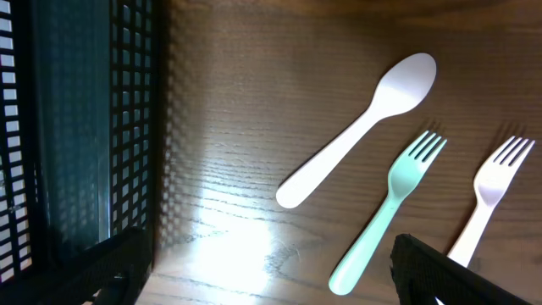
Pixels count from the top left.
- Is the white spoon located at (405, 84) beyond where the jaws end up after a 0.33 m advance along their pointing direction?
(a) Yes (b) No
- b
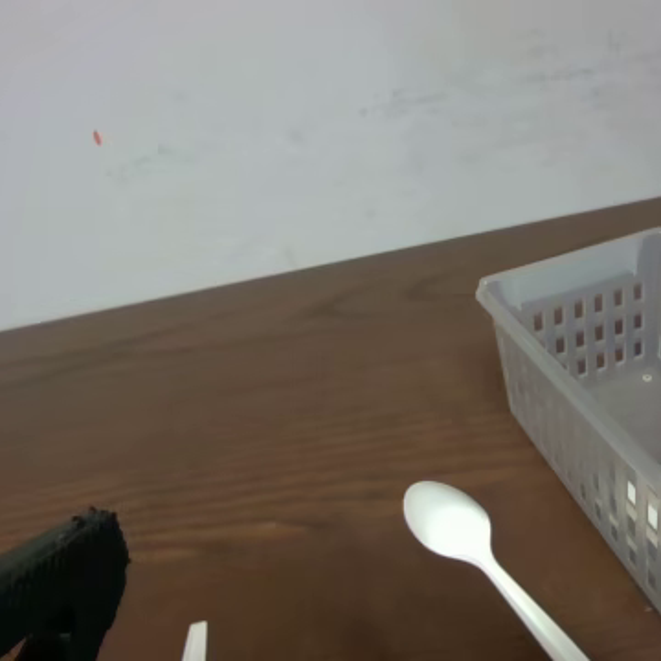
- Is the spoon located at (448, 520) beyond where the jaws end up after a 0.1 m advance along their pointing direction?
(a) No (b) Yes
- b
